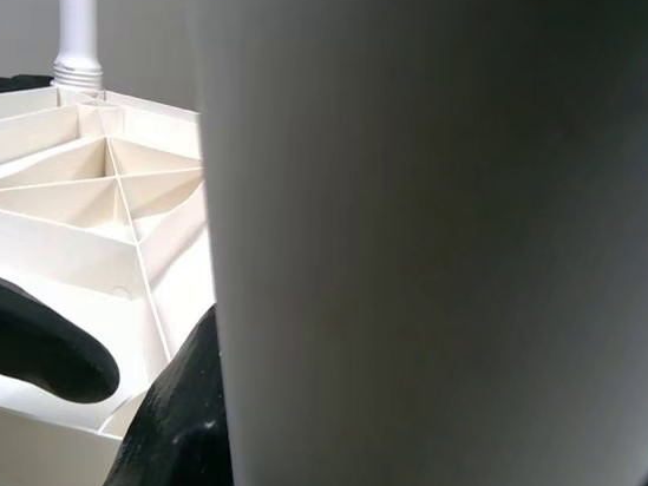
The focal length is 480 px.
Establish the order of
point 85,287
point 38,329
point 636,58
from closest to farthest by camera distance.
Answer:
1. point 636,58
2. point 38,329
3. point 85,287

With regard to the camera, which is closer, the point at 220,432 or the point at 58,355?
the point at 220,432

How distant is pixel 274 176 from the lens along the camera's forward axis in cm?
5.6

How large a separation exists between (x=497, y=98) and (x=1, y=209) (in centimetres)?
31.7

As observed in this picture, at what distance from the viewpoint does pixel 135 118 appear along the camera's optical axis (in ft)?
1.60

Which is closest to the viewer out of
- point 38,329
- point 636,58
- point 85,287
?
point 636,58

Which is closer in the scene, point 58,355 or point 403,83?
point 403,83

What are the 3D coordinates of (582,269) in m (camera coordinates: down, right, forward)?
(0.003, 0.028, 0.053)

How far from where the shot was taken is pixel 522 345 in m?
0.06

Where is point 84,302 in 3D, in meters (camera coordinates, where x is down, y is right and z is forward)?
(0.031, -0.124, 0.248)

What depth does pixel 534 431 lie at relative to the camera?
0.200 feet

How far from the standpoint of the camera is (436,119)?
0.160ft

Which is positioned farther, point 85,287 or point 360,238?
point 85,287

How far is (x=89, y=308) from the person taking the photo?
0.799 feet

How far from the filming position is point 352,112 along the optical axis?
51 mm

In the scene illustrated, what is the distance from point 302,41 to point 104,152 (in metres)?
0.42

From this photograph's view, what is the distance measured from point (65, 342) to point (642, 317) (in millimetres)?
138

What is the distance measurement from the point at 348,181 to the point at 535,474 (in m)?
0.05

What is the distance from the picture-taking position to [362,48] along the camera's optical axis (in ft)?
0.16

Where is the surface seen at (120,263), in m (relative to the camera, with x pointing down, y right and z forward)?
(0.011, -0.114, 0.269)

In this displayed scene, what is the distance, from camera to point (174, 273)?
0.30 m

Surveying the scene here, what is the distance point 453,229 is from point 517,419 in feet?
0.09

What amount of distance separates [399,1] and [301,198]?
0.074 feet
